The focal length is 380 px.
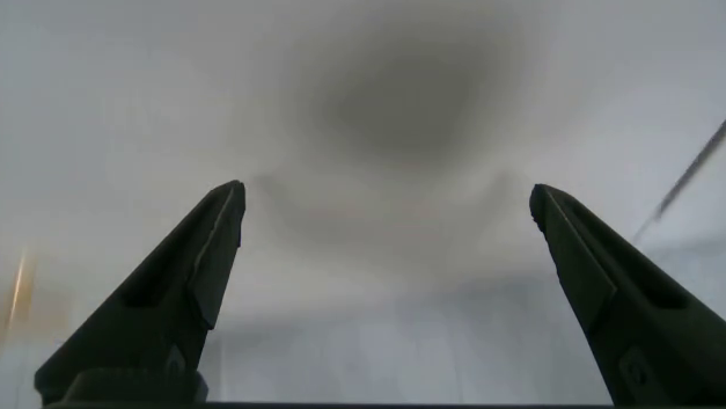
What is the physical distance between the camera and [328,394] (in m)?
0.739

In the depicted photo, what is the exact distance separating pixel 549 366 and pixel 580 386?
44 mm

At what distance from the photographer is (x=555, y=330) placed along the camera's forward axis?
0.569 m

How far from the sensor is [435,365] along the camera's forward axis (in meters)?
0.648

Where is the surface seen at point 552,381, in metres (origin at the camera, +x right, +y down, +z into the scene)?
(0.277, 0.259, 0.555)

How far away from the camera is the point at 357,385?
713mm

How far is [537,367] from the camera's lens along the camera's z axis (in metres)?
0.569

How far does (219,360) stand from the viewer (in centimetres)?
86.9

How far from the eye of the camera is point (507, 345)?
597mm

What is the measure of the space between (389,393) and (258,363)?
31.4 cm

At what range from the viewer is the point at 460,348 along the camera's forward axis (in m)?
0.634

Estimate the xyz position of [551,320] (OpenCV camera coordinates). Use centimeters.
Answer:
(28.5, 17.5, 57.4)

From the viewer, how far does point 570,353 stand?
0.552 meters

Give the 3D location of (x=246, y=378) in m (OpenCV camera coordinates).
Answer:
(-0.257, 0.383, 0.841)
